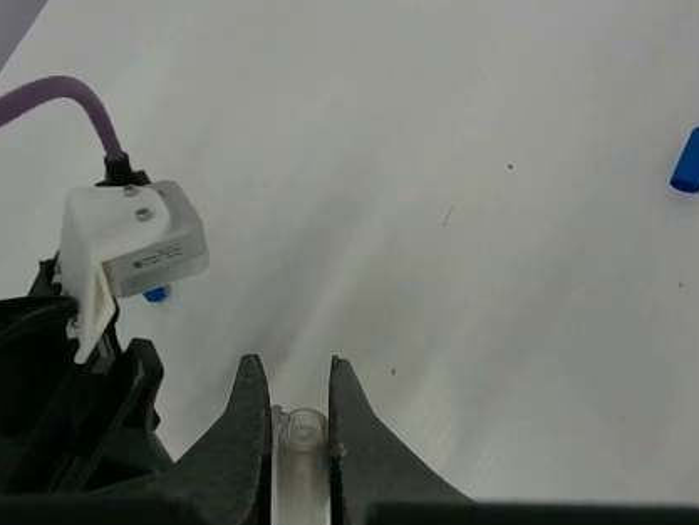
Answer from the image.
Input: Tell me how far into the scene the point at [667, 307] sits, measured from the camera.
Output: 32.7 centimeters
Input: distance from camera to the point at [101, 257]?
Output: 23.3 centimeters
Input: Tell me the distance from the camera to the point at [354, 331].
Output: 39.0 centimeters
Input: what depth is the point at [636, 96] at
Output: 37.4 centimeters
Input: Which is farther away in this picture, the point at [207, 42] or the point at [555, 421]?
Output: the point at [207, 42]
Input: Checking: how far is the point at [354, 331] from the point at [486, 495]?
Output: 11.8 centimeters
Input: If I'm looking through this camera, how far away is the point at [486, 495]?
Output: 32.7 centimeters
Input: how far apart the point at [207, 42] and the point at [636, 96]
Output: 33.5 centimeters
